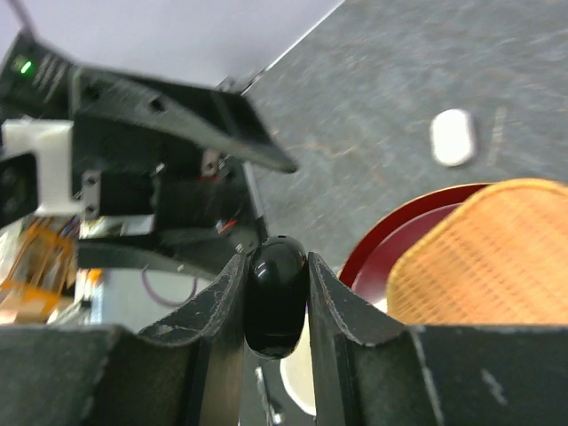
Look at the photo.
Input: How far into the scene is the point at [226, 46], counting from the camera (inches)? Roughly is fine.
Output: It's roughly 27 inches from the lens.
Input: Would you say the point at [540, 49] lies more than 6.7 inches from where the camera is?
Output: Yes.
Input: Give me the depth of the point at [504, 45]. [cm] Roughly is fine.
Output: 39 centimetres, roughly.
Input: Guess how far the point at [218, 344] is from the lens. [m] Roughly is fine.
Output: It's about 0.07 metres away.
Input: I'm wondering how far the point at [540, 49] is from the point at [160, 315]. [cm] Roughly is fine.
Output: I'd say 66 centimetres.
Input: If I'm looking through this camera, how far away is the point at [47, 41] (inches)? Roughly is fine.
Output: Roughly 23 inches from the viewpoint.
